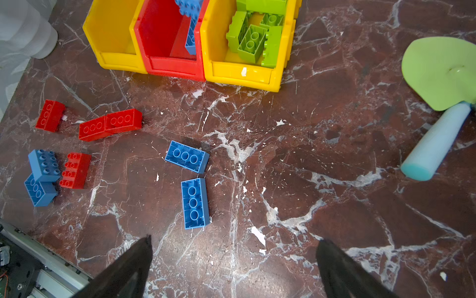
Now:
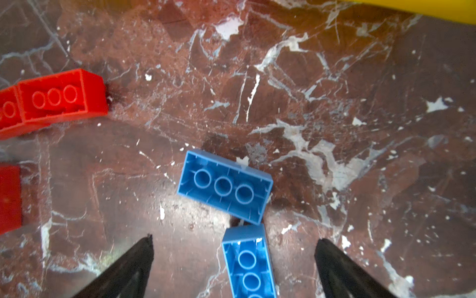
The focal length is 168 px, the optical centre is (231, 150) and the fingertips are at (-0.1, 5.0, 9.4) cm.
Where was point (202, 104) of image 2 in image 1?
[183, 124]
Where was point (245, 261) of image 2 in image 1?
[191, 192]
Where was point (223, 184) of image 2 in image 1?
[185, 155]
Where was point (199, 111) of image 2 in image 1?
[181, 127]
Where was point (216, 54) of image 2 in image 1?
[191, 103]
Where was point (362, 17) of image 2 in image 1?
[249, 89]
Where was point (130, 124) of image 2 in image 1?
[150, 133]
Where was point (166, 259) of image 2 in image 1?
[155, 204]
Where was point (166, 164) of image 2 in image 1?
[163, 152]
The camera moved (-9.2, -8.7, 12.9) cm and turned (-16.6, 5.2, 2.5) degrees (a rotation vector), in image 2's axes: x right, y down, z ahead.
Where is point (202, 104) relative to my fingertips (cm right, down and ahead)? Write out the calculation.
Match in image 1: (183, 124)
Lens distortion: small
Without the rotation = (183, 124) rotated by (16.6, -5.2, -2.5) degrees = (158, 71)
Shift in x = 158 - 202 = -44 px
Pixels from centre = 158 - 231 = -73 px
Depth = (focal length * move right - pixels from centre * move ahead) / shift = (168 * (-9.2) - (-73) * 12.9) / (-44) = (-1545.6 - (-941.7)) / (-44) = -603.9 / (-44) = 13.7 cm
Right of the camera: about -2.4 cm
Down from the camera: about -3.5 cm
From the fingertips = (right, down, depth) - fingertips = (-2.4, -3.5, 13.7) - (-0.1, 5.0, 9.4) = (-2.3, -8.5, 4.3) cm
Between the fingers? no
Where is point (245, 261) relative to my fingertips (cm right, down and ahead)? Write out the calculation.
Match in image 1: (191, 192)
Lens distortion: small
Without the rotation = (191, 192) rotated by (16.6, -5.2, -2.5) degrees = (177, 145)
Shift in y = 145 - 261 = -116 px
Pixels from centre = 145 - 150 = -5 px
Depth = (focal length * move down - pixels from centre * move ahead) / shift = (168 * (-8.7) - (-5) * 12.9) / (-116) = (-1461.6 - (-64.5)) / (-116) = -1397.1 / (-116) = 12.0 cm
Right of the camera: about 1.0 cm
Down from the camera: about 7.4 cm
From the fingertips = (right, down, depth) - fingertips = (1.0, 7.4, 12.0) - (-0.1, 5.0, 9.4) = (1.1, 2.4, 2.6) cm
Between the fingers? no
